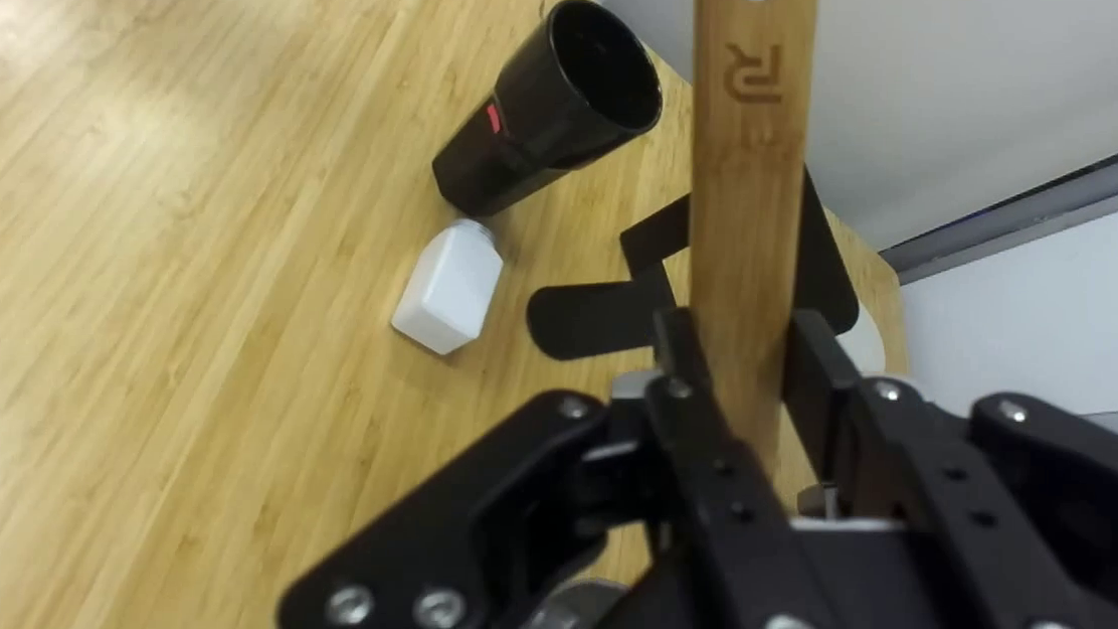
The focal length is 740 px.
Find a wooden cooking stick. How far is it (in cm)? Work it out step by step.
Pixel: (753, 36)
Edges: (692, 182), (802, 190)
Apparent size = √((802 - 692)² + (190 - 182)²) = 110 px
Actual size ≈ 2.2 cm
Distance from the camera = focal length × actual size / apparent size = 740 × 2.2 / 110 = 14.8 cm
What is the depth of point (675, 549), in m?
0.094
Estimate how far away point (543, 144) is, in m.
0.380
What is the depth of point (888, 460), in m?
0.105
